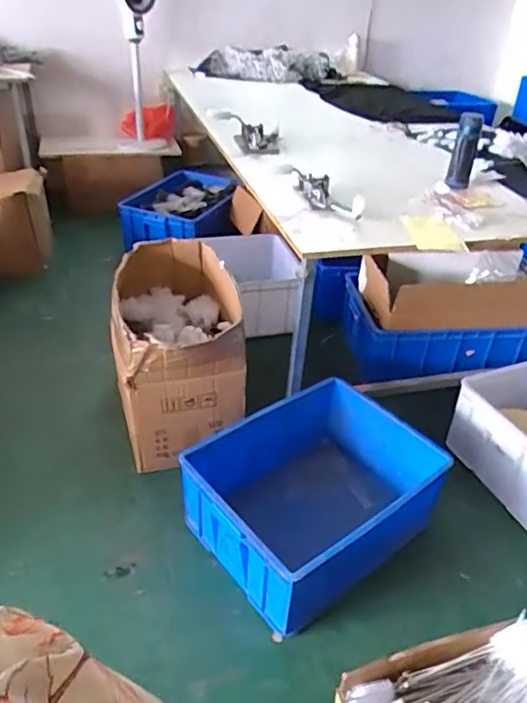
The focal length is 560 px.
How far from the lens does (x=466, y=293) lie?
1714 millimetres

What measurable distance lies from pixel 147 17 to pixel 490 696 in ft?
8.564

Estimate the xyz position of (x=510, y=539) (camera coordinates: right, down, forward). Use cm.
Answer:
(63.9, 48.6, 143.4)

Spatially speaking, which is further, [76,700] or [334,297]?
[334,297]

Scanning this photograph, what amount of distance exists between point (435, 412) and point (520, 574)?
1.665 feet

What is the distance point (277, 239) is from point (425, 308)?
0.796 metres

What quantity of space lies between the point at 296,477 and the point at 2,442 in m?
0.954

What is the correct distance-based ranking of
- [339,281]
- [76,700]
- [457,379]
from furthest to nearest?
[339,281] → [457,379] → [76,700]

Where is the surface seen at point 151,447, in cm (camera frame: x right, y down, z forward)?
(-30.0, 25.8, 149.4)

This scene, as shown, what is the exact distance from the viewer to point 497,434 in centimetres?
148.5

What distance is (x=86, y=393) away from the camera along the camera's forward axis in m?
1.828

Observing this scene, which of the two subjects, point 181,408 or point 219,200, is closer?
point 181,408

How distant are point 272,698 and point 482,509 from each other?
0.765m

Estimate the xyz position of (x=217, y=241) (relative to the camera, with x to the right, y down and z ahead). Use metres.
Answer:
(-0.194, -0.465, 2.351)

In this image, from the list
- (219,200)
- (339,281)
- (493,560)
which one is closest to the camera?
(493,560)

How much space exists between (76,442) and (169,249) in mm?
689

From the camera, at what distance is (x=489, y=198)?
60.21 inches

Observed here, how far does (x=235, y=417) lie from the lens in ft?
4.952

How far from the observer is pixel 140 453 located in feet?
4.942

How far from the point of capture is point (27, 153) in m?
2.603

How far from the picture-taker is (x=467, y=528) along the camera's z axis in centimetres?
151.7

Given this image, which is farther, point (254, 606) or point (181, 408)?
point (181, 408)

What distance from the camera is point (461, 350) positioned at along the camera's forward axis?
6.042 feet
